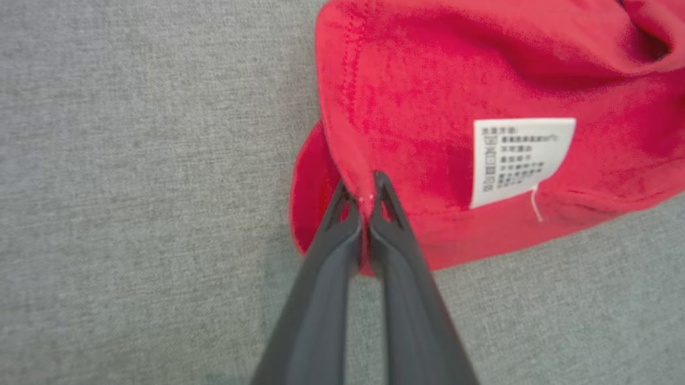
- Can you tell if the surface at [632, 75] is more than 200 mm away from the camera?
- No
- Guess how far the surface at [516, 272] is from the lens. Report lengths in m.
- Looks like 0.132 m.
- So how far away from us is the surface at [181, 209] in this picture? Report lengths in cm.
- The camera is 11.1 cm from the surface at [181, 209].
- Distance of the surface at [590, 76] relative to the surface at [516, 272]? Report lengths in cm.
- I get 9.3 cm.
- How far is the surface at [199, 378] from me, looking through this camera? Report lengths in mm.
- That's 107 mm.
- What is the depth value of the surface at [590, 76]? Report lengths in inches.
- 5.3 in, roughly.
